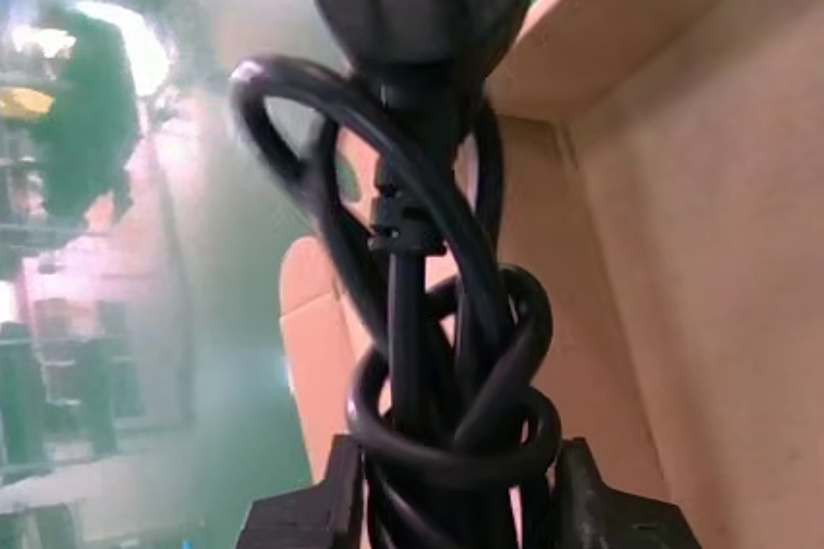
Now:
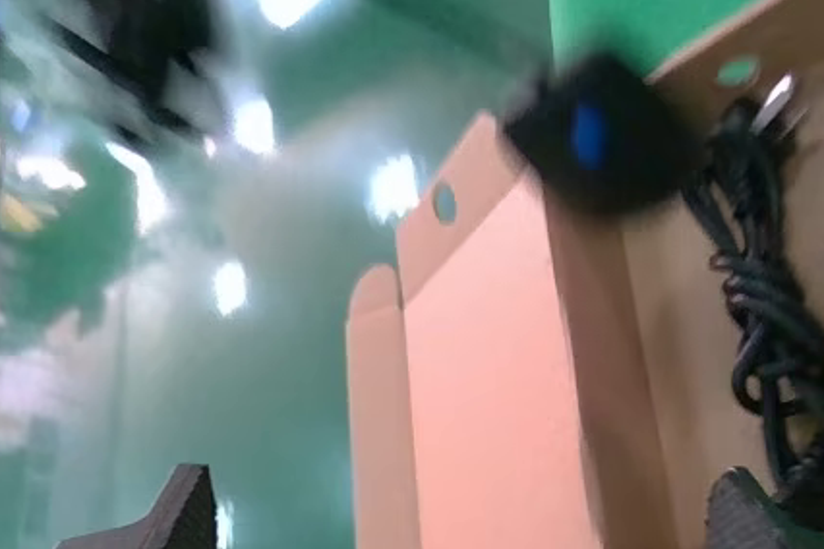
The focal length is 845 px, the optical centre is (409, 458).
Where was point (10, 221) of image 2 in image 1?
[14, 107]
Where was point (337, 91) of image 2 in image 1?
out of view
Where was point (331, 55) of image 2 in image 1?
out of view
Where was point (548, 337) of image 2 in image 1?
hidden
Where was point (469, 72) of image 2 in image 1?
out of view
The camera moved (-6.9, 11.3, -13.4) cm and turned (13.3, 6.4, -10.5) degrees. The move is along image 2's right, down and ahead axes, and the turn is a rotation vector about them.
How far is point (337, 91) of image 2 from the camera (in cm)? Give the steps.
Match in image 1: out of view, so can't triangulate
Depth by eye ≈ 216.3 cm
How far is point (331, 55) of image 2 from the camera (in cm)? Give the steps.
Match in image 1: out of view, so can't triangulate
Depth by eye ≈ 220.9 cm
